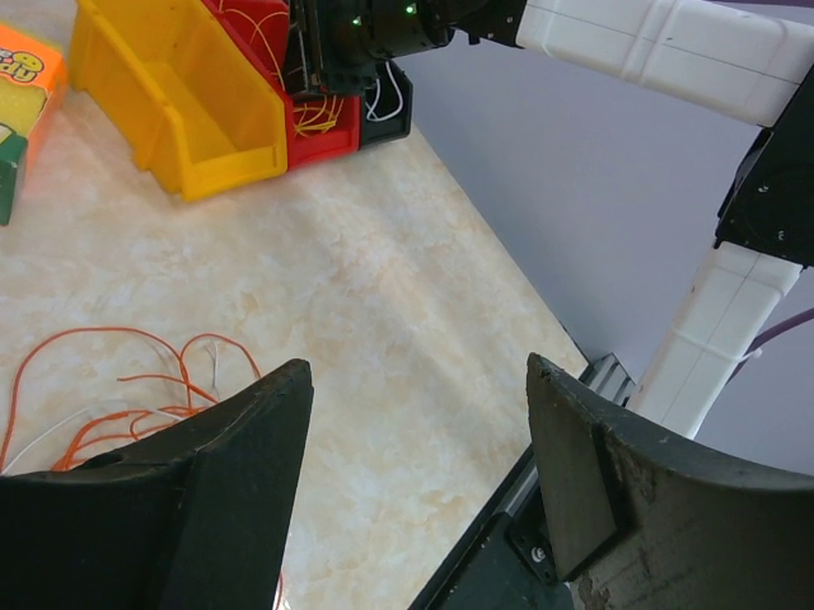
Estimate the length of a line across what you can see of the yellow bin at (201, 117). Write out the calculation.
Actual size ≈ 13.2 cm
Edges: (124, 132), (233, 43)
Size in the image = √((233 − 124)² + (132 − 43)²) = 141 px
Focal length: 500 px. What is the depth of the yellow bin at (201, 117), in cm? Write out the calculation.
Distance = focal length × actual size / size in the image = 500 × 13.2 / 141 = 46.8 cm
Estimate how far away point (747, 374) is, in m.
0.683
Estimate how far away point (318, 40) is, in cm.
43.8
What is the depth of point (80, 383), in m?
0.321
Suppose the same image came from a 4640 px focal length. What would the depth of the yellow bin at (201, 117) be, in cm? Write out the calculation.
Distance = focal length × actual size / size in the image = 4640 × 13.2 / 141 = 434.4 cm
